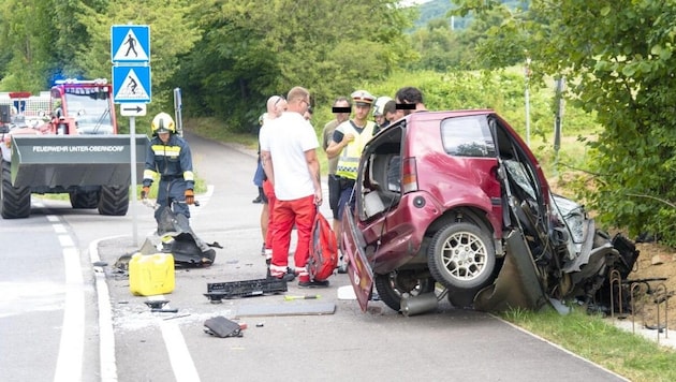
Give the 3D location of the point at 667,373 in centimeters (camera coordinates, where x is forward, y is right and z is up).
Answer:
(731, 208, -115)

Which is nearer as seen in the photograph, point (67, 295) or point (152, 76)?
point (67, 295)

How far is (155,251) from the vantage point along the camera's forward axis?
12617 mm

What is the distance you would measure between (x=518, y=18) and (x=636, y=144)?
229 cm

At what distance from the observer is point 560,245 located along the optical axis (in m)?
9.85

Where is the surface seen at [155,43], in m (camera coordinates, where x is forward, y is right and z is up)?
(47.09, -7.41, 5.98)

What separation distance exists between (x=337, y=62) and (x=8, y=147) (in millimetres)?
28783

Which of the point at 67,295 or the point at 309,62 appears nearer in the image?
the point at 67,295

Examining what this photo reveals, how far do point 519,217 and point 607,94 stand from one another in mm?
3144

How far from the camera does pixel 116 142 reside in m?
20.9

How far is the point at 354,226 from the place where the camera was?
398 inches

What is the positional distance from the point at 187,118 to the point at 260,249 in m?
49.4

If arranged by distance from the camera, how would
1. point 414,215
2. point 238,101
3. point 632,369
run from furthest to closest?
point 238,101 > point 414,215 > point 632,369

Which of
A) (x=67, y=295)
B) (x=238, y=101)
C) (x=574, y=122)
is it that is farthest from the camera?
(x=238, y=101)

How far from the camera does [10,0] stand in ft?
223

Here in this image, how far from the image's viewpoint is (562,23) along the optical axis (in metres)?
12.4

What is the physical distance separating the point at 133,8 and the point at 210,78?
12546 mm

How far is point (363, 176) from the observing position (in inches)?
415

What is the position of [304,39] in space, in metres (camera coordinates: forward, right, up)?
(51.00, -1.48, 6.66)

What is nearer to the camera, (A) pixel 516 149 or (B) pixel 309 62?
(A) pixel 516 149

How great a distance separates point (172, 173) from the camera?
14188 millimetres

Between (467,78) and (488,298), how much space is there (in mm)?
8272

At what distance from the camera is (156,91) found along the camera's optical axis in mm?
49125
